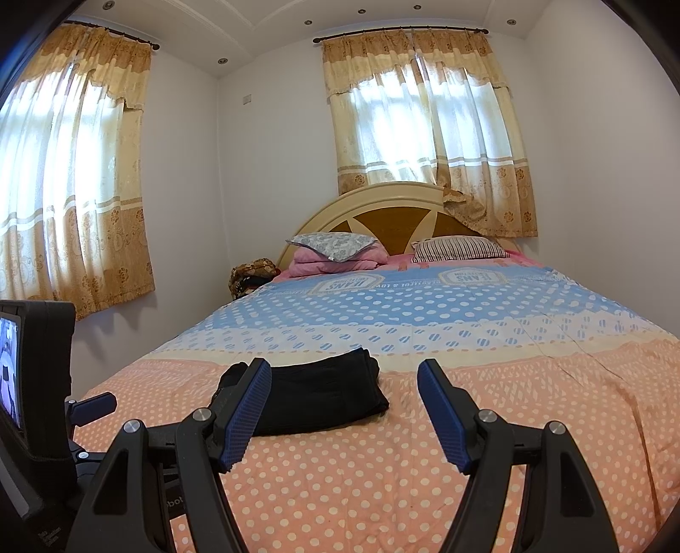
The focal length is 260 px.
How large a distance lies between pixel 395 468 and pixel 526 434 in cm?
25.5

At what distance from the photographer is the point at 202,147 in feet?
5.819

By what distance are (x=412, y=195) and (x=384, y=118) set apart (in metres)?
0.658

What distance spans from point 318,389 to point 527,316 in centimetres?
58.7

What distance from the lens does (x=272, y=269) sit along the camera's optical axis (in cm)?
187.9

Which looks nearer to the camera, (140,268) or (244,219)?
(140,268)

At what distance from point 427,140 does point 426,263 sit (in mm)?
969

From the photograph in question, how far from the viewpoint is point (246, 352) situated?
629 mm

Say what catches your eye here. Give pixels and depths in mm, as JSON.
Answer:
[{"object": "curved headboard", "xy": [395, 212], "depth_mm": 1792}, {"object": "striped pillow", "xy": [459, 249], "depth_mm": 1483}]

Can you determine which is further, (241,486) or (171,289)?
(171,289)

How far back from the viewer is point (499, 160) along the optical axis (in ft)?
4.878

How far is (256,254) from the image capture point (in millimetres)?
2137

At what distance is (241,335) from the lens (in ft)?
2.436

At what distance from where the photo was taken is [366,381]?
1.264ft

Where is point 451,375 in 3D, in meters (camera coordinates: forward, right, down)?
(0.422, 0.193, 0.148)

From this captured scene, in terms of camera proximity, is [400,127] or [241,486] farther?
[400,127]

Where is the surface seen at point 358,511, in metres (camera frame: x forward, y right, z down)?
(0.205, 0.016, 0.233)

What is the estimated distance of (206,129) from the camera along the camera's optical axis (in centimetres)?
177.8
